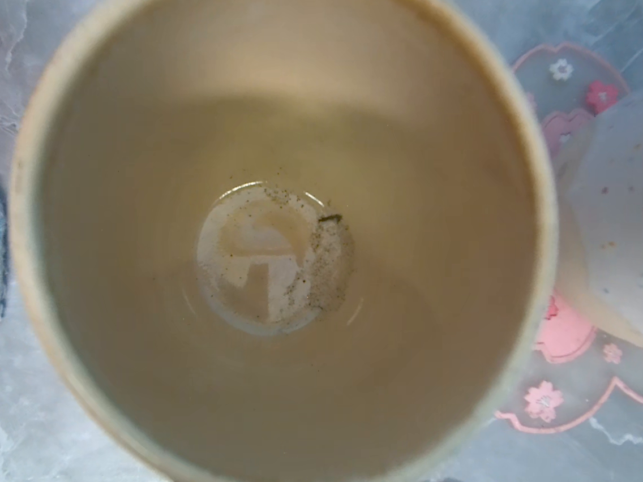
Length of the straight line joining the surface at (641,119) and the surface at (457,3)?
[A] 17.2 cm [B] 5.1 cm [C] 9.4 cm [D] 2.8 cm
C
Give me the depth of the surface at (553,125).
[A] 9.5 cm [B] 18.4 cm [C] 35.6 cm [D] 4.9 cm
B
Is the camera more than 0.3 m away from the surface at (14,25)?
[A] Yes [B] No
B
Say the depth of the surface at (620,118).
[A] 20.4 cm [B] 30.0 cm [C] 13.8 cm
C
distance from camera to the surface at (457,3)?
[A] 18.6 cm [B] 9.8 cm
A
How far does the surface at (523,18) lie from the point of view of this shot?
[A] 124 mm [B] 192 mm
B
